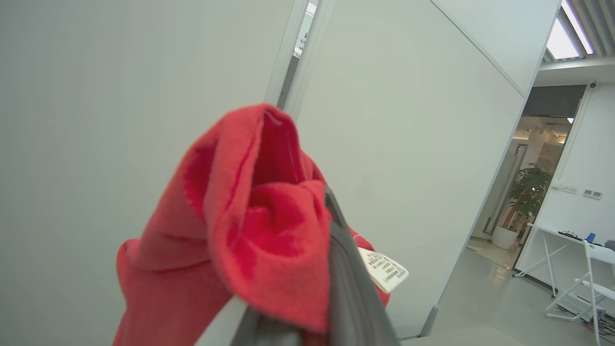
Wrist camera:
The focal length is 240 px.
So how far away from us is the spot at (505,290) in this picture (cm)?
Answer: ~227 centimetres
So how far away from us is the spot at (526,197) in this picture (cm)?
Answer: ~357 centimetres
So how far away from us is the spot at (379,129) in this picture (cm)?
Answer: ~67 centimetres
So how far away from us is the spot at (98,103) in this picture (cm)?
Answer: ~40 centimetres
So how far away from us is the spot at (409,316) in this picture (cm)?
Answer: ~99 centimetres
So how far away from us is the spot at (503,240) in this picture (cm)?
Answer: ~369 centimetres
